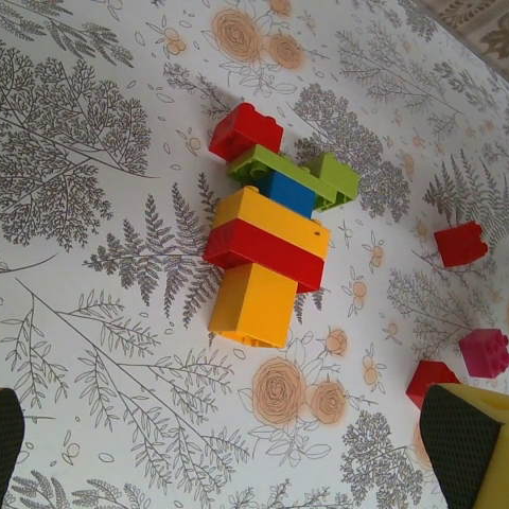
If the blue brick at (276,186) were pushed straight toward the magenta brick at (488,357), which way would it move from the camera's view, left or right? right
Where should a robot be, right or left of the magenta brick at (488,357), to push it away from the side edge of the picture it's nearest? right
